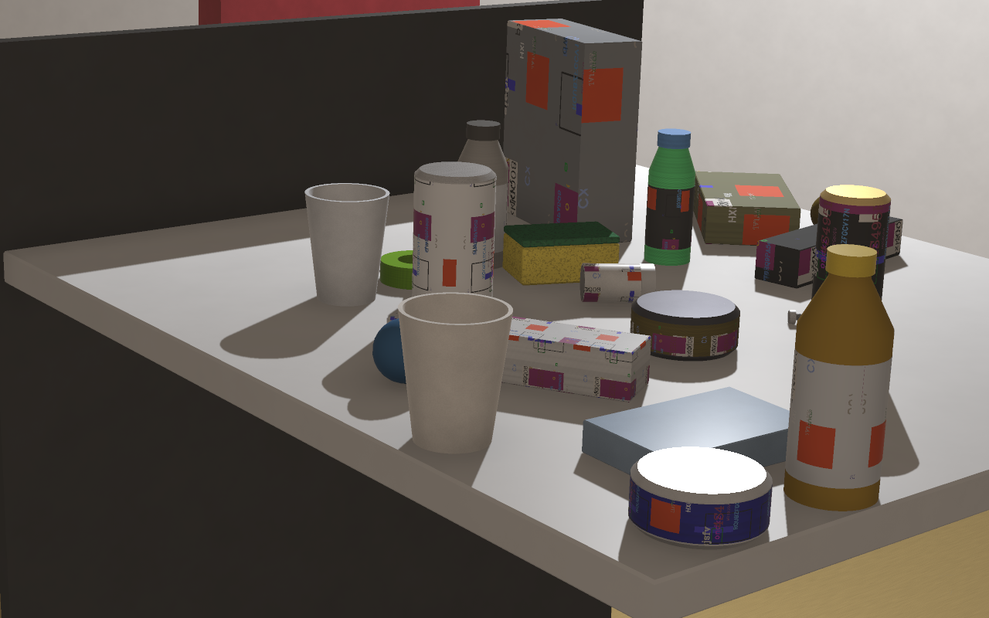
> The can at pixel (700, 497) width? Report lengths in feet.
0.3
> Which one's further back, the box at pixel (743, 207) or the can at pixel (700, 497)?
box
